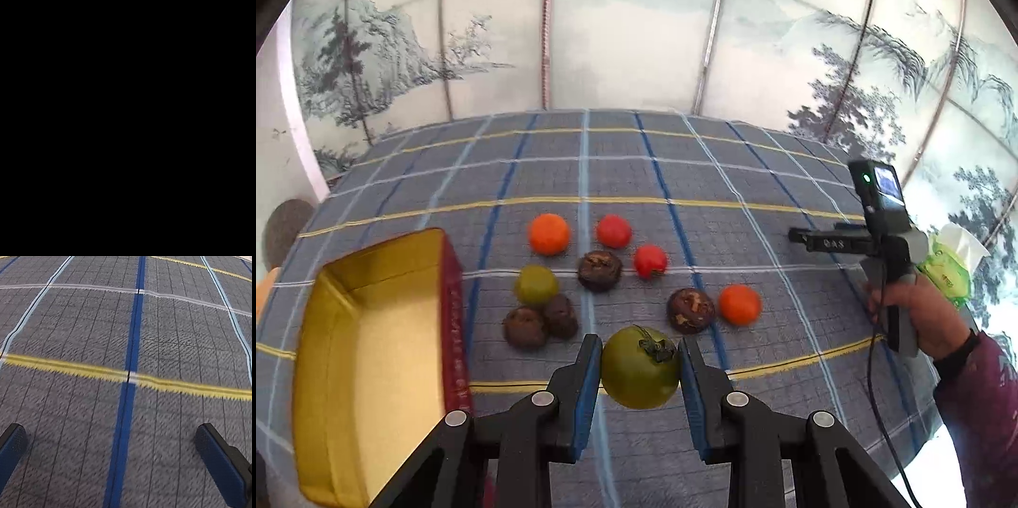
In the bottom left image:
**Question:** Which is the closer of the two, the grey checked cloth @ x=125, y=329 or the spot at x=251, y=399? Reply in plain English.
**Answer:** Weighing the grey checked cloth @ x=125, y=329 against the spot at x=251, y=399 for camera distance, the nearer is the spot at x=251, y=399.

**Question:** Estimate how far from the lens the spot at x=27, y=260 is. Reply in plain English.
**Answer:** The camera is separated from the spot at x=27, y=260 by 25.8 cm.

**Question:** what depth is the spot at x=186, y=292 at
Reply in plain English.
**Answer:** The spot at x=186, y=292 appears at a camera distance of 21.4 cm.

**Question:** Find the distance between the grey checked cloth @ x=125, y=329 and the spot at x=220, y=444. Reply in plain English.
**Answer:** The distance separating the grey checked cloth @ x=125, y=329 and the spot at x=220, y=444 is roughly 12.5 cm.

